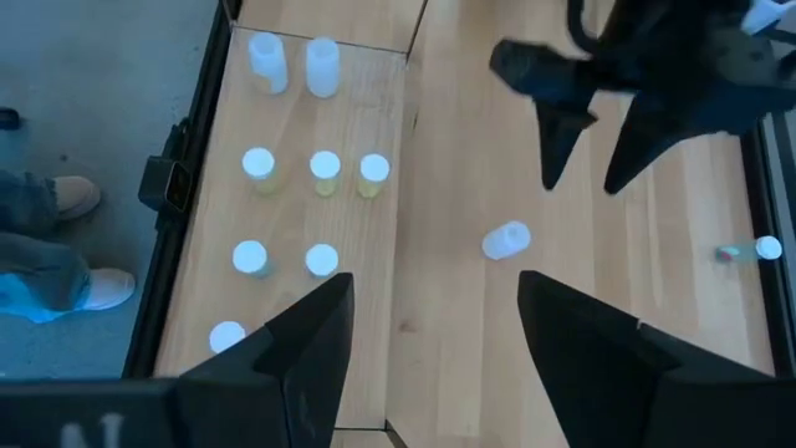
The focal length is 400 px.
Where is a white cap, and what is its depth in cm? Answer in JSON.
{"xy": [321, 259], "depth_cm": 33.6}
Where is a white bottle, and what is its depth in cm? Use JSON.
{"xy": [321, 47], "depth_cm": 38.7}
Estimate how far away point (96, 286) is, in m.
1.068
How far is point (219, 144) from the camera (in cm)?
40.7
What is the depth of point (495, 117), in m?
0.525
